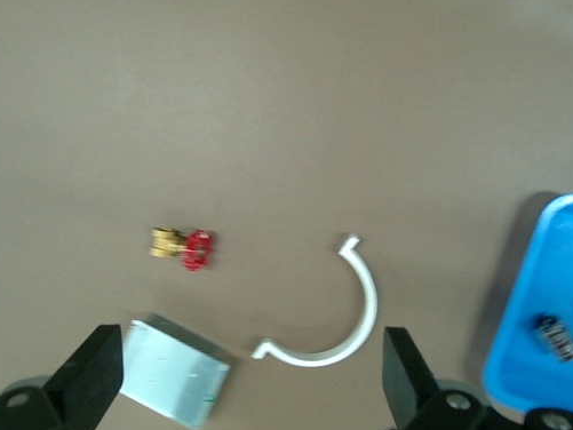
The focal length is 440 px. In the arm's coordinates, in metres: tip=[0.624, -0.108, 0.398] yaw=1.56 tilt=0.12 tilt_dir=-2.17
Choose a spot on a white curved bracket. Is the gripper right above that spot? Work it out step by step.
White curved bracket: pixel (336, 355)
Spot straight below the gripper: (304, 225)
Offset right in the picture: about 0.038 m
Offset up in the picture: about -0.161 m
Picture right, in the arm's axes = (cos(yaw), sin(yaw)) = (cos(1.56), sin(1.56)) = (0.011, 1.000)
Picture up, in the arm's axes = (-sin(yaw), cos(yaw)) = (-1.000, 0.011)
Move = offset right * picture right + offset up * picture up = 0.038 * (0.011, 1.000) + (-0.161) * (-1.000, 0.011) = (0.161, 0.036) m
Goal = tip + move = (0.624, -0.108) + (0.161, 0.036) = (0.785, -0.072) m
Length of the move = sqrt(0.161^2 + 0.036^2) = 0.165 m
Lined up (within 0.02 m)? 0.165 >= 0.02, so no
